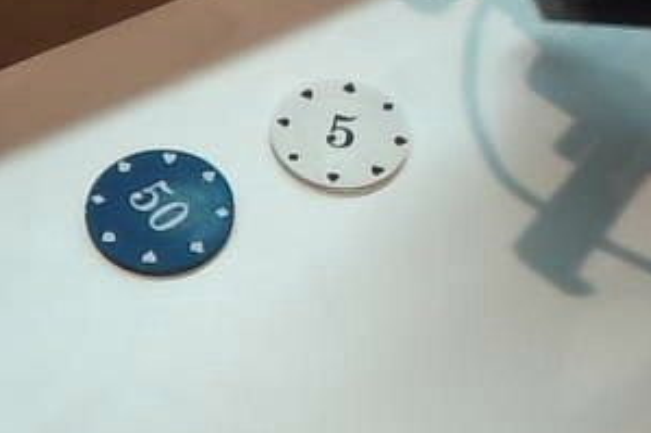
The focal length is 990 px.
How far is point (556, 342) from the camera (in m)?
0.24
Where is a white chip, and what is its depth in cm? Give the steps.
Pixel: (338, 131)
Edges: (271, 135), (410, 135)
Apparent span = 410 - 271 = 139 px
Real span: about 3.8 cm
Depth = focal length * real span / apparent span = 990 * 3.8 / 139 = 27.1 cm
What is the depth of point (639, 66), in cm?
28.8
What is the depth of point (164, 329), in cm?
23.7
